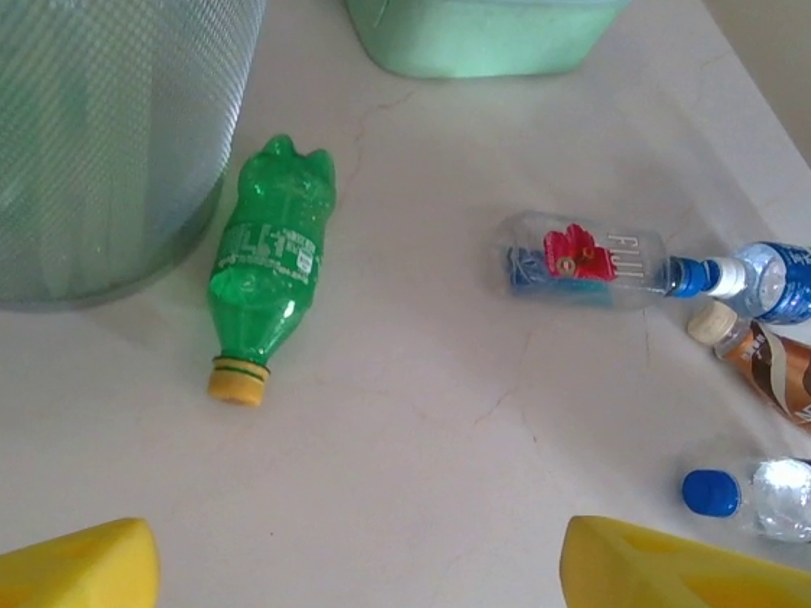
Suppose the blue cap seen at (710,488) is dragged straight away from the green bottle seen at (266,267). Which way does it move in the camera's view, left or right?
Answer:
right
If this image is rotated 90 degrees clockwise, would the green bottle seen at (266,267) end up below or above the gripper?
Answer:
above
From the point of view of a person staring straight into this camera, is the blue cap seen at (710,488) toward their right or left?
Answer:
left
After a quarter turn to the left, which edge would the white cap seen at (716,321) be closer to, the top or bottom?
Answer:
top
